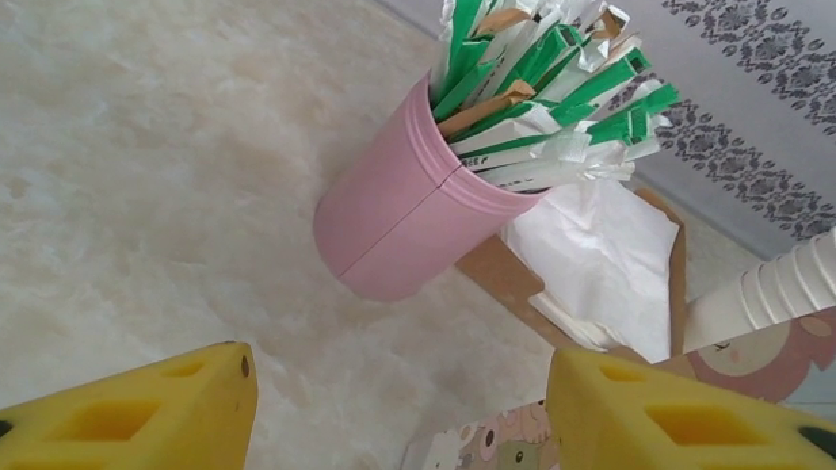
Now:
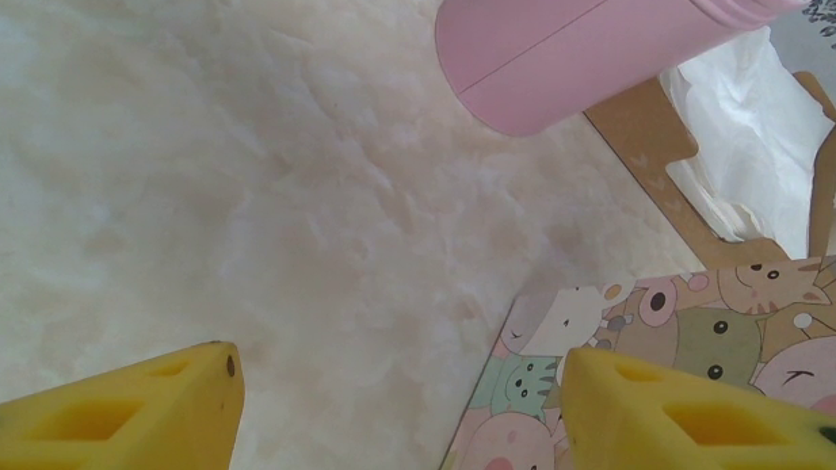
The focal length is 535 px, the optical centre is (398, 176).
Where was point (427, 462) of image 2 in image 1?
out of view
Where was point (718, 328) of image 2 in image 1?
[518, 457]
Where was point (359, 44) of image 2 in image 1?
[248, 255]
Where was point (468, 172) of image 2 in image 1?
[353, 342]
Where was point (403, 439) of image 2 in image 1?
out of view
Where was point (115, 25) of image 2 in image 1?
[43, 288]
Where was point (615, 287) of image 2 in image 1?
[467, 428]
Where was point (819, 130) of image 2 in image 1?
[666, 235]
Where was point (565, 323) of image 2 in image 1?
[437, 465]
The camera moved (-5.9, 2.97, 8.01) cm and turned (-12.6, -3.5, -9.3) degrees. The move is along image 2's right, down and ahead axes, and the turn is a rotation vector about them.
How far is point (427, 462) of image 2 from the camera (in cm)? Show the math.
Match in image 1: out of view, so can't triangulate
Depth by eye ≈ 24.5 cm
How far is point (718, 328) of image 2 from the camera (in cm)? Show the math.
Match in image 1: (518, 457)
Lens distortion: small
Corrected for the turn = (518, 457) rotated by (12.6, 3.5, 9.3) degrees = (506, 340)
Shift in x = 506 − 718 = -212 px
Pixels from centre = 506 − 398 = 108 px
Depth = (focal length × move right − pixels from centre × move ahead) ÷ shift = (535 × (-5.9) − 108 × 8.01) ÷ (-212) = (-3156.5 − 865.08) ÷ (-212) = -4021.58 ÷ (-212) = 19.0 cm
